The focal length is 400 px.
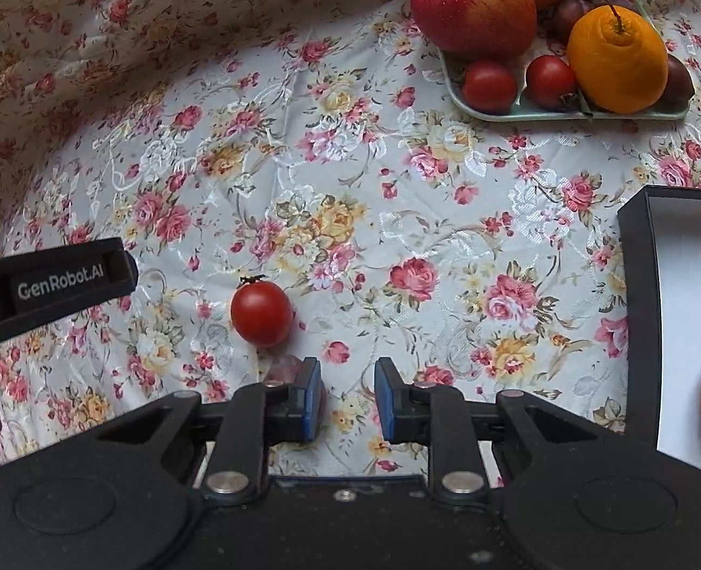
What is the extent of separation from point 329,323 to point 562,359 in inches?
5.12

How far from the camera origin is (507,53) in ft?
0.643

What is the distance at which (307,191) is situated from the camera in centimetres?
23.9

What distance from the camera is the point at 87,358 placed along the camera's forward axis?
0.835ft

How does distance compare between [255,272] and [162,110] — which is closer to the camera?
[255,272]

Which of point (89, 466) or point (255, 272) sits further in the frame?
point (255, 272)

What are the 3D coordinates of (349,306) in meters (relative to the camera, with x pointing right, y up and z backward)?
(-0.001, -0.012, -0.221)

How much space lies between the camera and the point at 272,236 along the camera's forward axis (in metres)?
0.237

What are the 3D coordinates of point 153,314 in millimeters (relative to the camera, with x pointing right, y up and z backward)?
(-132, -21, -247)

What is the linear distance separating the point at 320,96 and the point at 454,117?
9.1cm

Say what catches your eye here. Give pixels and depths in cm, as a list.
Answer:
- loose cherry tomato (260, 313): 20.4 cm
- small purple fruit (284, 368): 19.9 cm
- green tray (514, 112): 21.8 cm
- white floor (681, 293): 17.7 cm
- apple (475, 2): 16.8 cm

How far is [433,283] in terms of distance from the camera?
214mm

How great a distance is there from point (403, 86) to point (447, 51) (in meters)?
0.039

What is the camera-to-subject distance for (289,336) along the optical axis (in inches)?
8.87

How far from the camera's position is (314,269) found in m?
0.229

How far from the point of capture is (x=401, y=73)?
23.9cm

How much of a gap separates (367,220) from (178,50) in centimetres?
24.7
